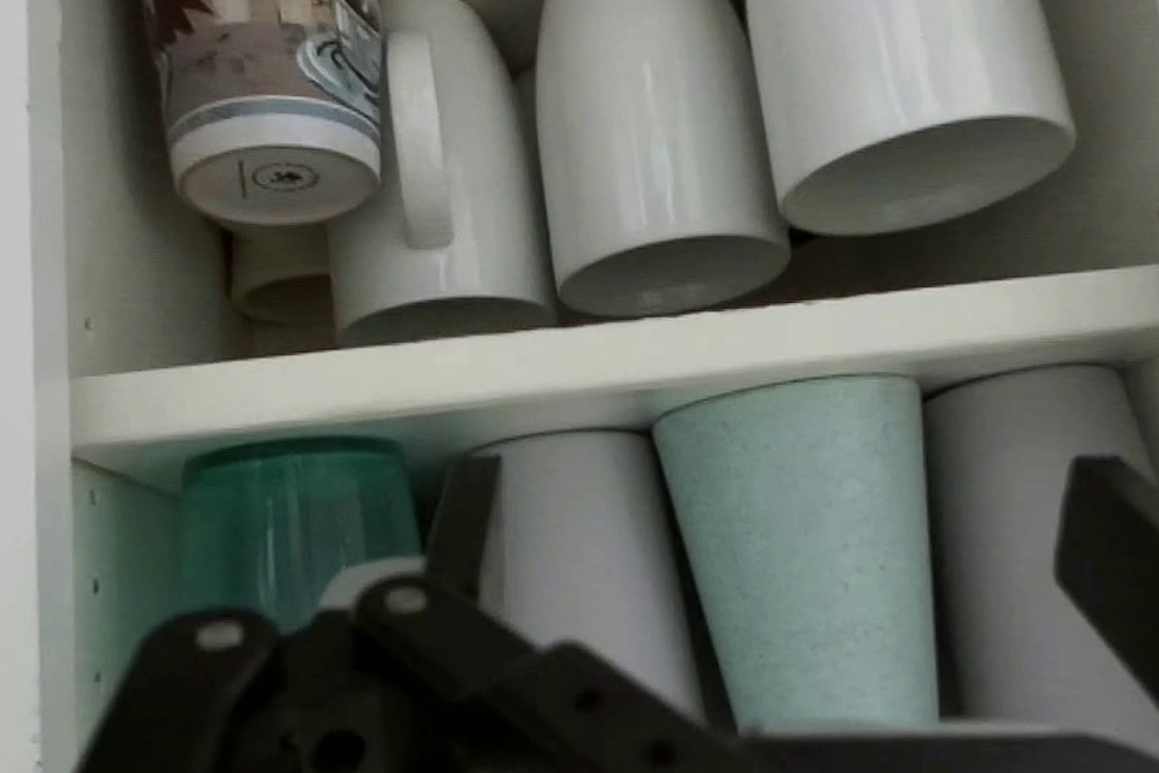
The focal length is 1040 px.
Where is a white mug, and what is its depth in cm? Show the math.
Pixel: (919, 122)
Opposite edges: (753, 55), (1039, 7)
Size in pixels = √((1039 - 753)² + (55 - 7)²) = 290 px
True size ≈ 9.3 cm
Distance = focal length · true size / size in pixels = 1040 · 9.3 / 290 = 33.4 cm
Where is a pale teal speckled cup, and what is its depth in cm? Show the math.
Pixel: (793, 455)
Opposite edges: (689, 563), (929, 548)
Size in pixels = √((929 - 689)² + (563 - 548)²) = 240 px
True size ≈ 7.2 cm
Distance = focal length · true size / size in pixels = 1040 · 7.2 / 240 = 31.2 cm
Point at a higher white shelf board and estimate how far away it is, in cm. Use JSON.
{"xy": [447, 395], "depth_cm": 27.5}
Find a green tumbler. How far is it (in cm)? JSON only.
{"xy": [296, 504], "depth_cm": 28.9}
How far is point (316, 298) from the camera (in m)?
0.52
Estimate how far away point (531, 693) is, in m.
0.09
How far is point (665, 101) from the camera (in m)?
0.39
